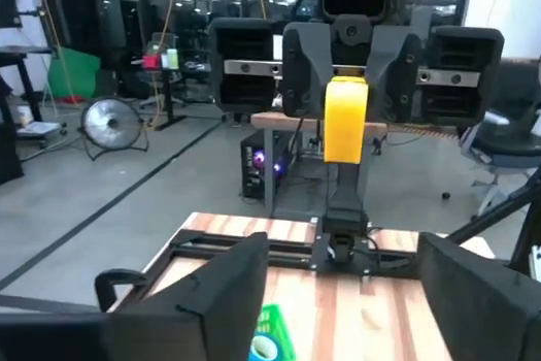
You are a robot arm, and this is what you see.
What forward advance puts the fingertips level with the yellow block at pixel 345,121 (m)? Roughly is fine.
Answer: 0.05
As the gripper's camera sees it, which way, up or down, to aim at the yellow block at pixel 345,121?
Answer: up
